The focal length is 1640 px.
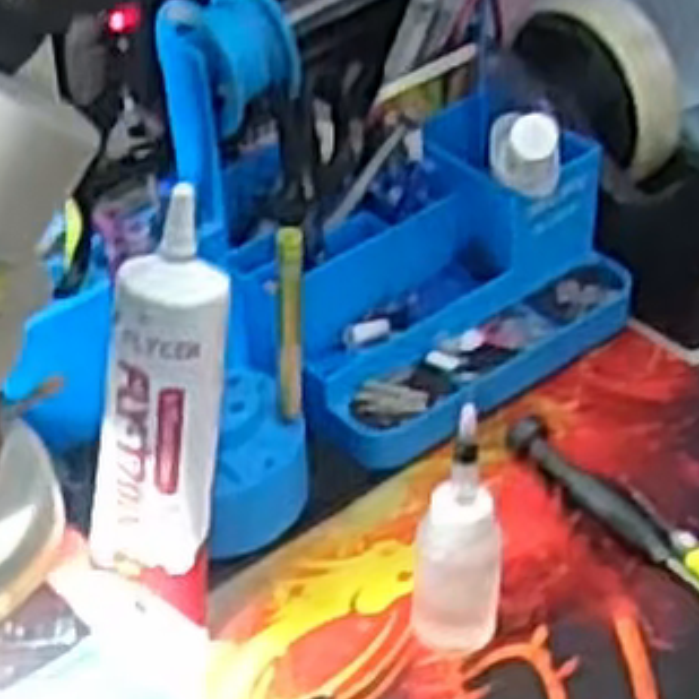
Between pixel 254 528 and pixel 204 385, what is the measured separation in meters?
0.087

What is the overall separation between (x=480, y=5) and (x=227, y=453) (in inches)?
9.41

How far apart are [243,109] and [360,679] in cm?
22.8

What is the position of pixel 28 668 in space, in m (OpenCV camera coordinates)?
(-0.119, 0.118, 0.594)

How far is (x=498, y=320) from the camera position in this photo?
70.0 cm

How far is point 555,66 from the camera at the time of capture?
2.465 feet

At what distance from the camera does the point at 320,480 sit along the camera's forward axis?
649 mm

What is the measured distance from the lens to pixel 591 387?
70.7 cm

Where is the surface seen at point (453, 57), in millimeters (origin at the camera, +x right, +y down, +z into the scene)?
(42, -121, 713)

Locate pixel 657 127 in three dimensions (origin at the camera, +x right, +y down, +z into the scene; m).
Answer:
(0.129, -0.092, 0.724)

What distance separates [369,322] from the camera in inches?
27.64

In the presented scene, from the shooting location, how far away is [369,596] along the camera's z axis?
619 millimetres

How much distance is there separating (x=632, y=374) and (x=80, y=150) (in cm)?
34.5

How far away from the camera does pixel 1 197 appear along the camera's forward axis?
41.7 centimetres

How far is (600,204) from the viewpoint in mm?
725

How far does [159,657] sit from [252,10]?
24.8 cm

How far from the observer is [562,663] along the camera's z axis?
59.5cm
